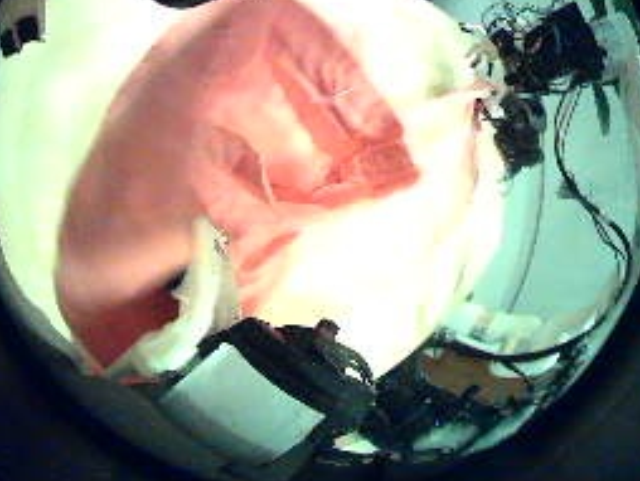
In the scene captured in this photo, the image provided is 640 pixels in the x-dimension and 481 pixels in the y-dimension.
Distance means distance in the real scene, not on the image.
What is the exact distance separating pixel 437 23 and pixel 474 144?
0.882 ft

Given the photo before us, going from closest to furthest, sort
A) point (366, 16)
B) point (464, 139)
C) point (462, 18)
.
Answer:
point (366, 16)
point (464, 139)
point (462, 18)

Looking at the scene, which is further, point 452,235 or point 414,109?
point 452,235

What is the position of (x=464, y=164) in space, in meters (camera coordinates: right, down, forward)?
(0.278, -0.112, 0.292)

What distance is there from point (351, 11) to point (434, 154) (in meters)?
0.228

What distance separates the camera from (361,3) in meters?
0.100

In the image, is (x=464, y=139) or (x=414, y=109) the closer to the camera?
(x=414, y=109)

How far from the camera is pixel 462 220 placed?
338 millimetres

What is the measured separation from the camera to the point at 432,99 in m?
0.200

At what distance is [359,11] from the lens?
0.342ft

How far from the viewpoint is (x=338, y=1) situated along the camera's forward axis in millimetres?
90

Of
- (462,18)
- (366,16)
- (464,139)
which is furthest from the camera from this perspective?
(462,18)

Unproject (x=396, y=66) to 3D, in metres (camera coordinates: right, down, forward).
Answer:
(0.102, -0.199, 0.155)

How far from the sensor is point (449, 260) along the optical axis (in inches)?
13.98

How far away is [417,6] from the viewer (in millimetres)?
128

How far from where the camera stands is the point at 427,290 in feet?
1.114

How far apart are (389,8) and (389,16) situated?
1.8cm

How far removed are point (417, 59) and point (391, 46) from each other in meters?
0.058

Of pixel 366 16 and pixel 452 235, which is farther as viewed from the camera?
pixel 452 235

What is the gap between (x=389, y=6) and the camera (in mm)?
113

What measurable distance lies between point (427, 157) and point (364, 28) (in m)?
0.190

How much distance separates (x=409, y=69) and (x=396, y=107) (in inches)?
2.77

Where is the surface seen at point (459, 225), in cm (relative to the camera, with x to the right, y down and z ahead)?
(27.0, -0.3, 33.6)
